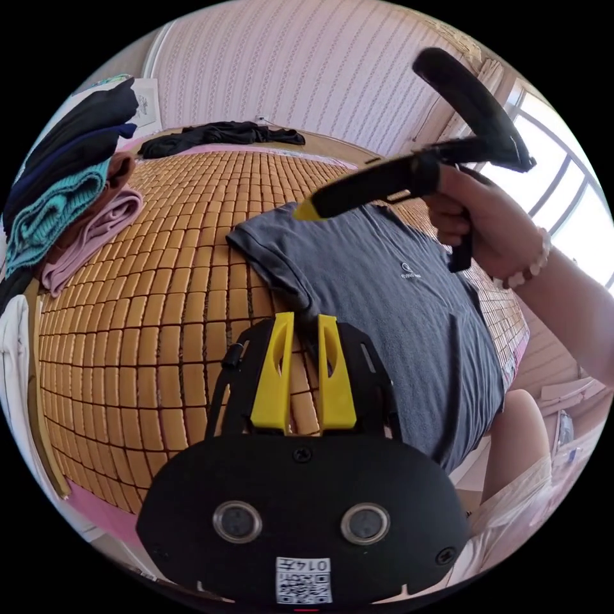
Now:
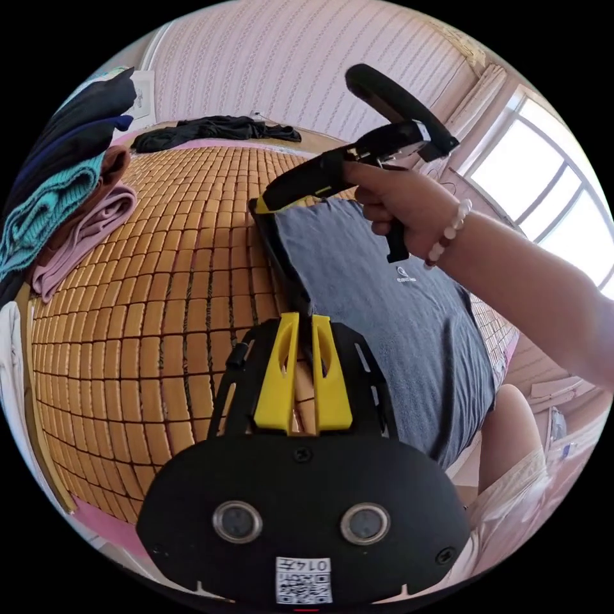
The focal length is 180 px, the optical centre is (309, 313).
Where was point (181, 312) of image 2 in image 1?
[181, 304]
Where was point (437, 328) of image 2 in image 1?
[443, 325]
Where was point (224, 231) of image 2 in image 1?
[224, 230]
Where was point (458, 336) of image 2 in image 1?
[466, 334]
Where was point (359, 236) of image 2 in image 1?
[361, 234]
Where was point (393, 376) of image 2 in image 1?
[395, 372]
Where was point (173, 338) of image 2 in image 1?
[172, 328]
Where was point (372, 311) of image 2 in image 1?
[373, 305]
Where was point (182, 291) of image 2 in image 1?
[182, 285]
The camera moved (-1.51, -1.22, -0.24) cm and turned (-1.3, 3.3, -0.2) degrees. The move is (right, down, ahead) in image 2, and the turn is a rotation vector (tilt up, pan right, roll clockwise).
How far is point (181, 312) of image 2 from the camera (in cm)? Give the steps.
In image 1: (181, 304)
Lens distortion: too large to triangulate
Estimated depth ≈ 15.7 cm
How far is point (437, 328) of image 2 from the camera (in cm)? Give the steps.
In image 1: (443, 325)
Lens distortion: too large to triangulate
Estimated depth ≈ 28.0 cm
